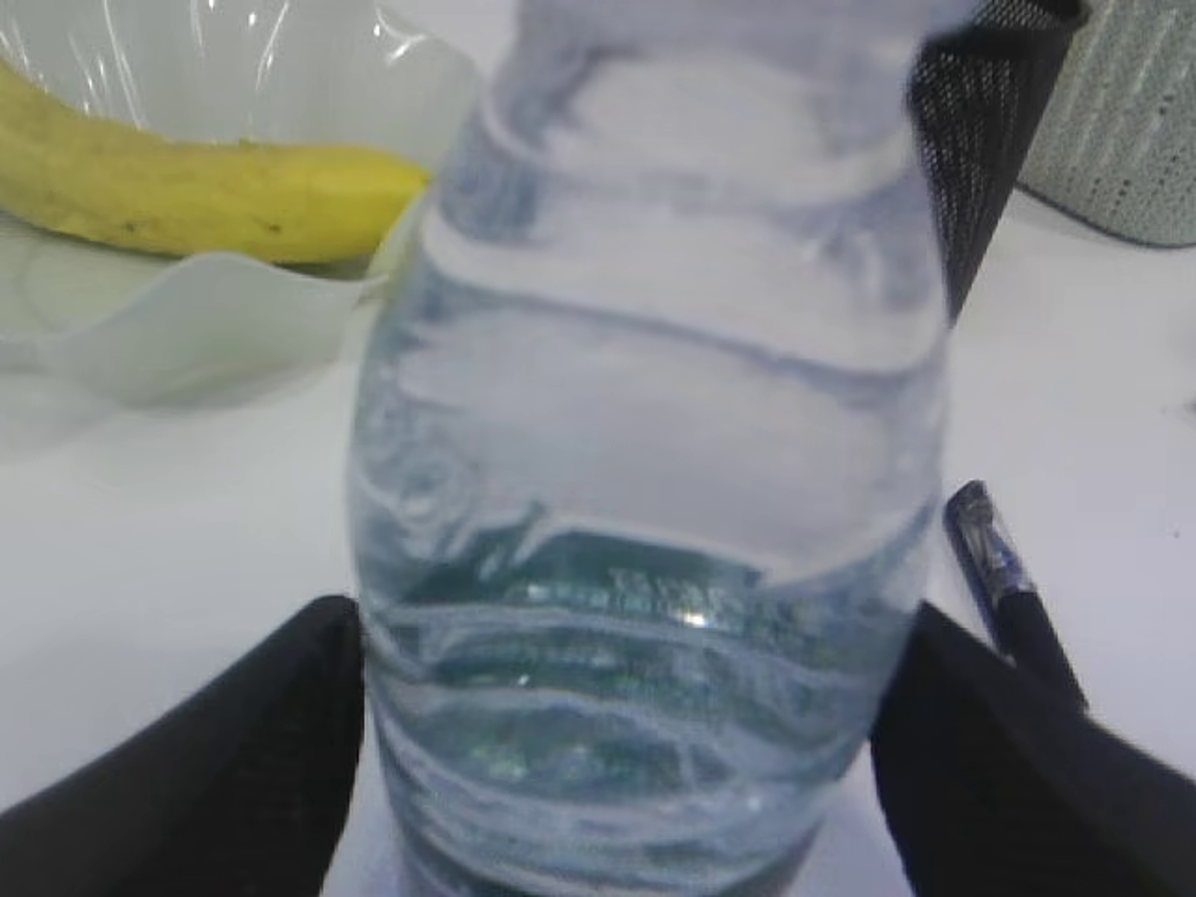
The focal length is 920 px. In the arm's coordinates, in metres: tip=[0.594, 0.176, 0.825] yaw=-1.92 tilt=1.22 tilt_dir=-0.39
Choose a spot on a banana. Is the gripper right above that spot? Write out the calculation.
Banana: pixel (81, 176)
Spot straight below the gripper: (566, 893)
Offset right in the image ≈ -0.162 m
Offset up in the image ≈ 0.196 m
Image right, in the arm's axes = (cos(yaw), sin(yaw)) = (cos(-1.92), sin(-1.92)) = (-0.342, -0.940)
Image up, in the arm's axes = (-sin(yaw), cos(yaw)) = (0.940, -0.342)
Move = offset right · image right + offset up · image up = -0.162 · (-0.342, -0.940) + 0.196 · (0.940, -0.342) = (0.240, 0.085) m
Target = tip + move = (0.594, 0.176) + (0.240, 0.085) = (0.834, 0.261) m
Length of the move = √(0.240² + 0.085²) = 0.255 m
Lined up (within 0.02 m)? 0.255 ≥ 0.02, so no
